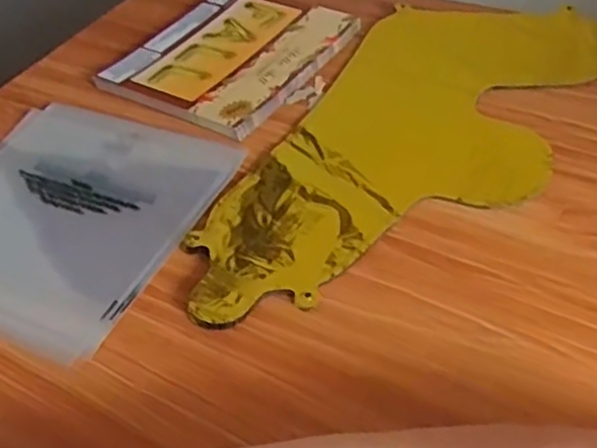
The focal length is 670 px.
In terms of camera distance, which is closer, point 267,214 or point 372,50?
point 267,214

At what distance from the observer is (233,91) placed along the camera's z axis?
0.56 metres

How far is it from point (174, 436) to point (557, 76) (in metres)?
0.41

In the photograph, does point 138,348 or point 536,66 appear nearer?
point 138,348

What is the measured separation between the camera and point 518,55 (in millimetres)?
572

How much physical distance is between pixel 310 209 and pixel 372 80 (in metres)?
0.16

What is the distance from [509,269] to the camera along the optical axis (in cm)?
41.7

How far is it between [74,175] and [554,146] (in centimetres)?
35.8

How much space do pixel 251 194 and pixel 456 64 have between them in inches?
8.72

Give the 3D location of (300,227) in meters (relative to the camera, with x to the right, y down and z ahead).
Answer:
(0.001, 0.002, 0.455)

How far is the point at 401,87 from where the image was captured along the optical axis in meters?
0.56

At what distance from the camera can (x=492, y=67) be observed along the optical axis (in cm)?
56.6

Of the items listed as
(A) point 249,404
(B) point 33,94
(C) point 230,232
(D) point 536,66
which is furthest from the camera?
(B) point 33,94

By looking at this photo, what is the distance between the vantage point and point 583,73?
54.9 centimetres

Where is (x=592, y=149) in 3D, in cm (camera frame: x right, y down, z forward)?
(21.1, -5.3, 48.2)

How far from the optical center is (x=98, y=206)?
491mm

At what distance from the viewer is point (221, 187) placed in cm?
49.3

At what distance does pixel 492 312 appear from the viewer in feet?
1.29

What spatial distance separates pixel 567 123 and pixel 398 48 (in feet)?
0.53

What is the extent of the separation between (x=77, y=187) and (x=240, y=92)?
0.15m

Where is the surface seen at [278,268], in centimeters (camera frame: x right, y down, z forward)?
(-1.3, 2.9, 43.2)

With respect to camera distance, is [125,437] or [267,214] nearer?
[125,437]

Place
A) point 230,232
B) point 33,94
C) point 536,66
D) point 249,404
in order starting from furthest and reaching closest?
point 33,94
point 536,66
point 230,232
point 249,404
